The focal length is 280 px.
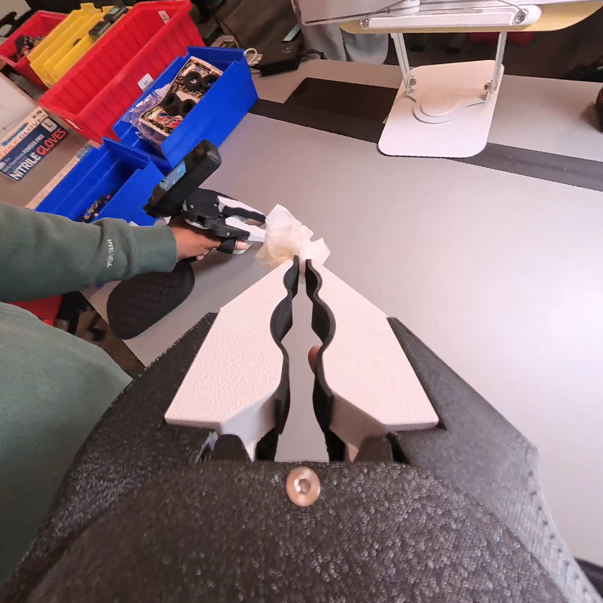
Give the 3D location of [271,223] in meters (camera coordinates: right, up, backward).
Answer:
(-0.017, 0.045, -0.159)

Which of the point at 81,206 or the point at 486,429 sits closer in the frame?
the point at 486,429

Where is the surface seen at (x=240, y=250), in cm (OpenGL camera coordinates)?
(-10.4, 8.9, -48.5)

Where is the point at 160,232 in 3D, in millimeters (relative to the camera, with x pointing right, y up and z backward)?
(-207, 104, -418)

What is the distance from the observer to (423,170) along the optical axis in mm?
452

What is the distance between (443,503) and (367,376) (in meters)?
0.030

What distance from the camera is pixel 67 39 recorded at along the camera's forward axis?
0.930 m

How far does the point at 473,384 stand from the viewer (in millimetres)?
332

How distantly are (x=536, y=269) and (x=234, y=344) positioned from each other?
16.31 inches

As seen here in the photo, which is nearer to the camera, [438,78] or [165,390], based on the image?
[165,390]

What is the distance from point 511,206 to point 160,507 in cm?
49.2

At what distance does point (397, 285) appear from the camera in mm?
402

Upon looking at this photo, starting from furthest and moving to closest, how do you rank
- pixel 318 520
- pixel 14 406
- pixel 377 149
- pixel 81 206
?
pixel 81 206 > pixel 377 149 > pixel 14 406 > pixel 318 520

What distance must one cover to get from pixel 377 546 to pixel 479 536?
1.6 centimetres

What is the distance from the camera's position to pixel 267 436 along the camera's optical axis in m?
0.387

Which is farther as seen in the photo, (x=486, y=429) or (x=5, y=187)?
(x=5, y=187)

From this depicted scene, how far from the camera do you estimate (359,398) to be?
0.070m

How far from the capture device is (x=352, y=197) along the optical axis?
48.0 centimetres

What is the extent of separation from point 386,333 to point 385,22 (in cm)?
47.6

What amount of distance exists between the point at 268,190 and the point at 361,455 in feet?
1.829

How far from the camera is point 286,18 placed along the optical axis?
220.9 cm

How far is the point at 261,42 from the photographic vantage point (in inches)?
86.23

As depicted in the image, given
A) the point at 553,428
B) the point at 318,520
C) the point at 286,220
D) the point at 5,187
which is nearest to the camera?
the point at 318,520
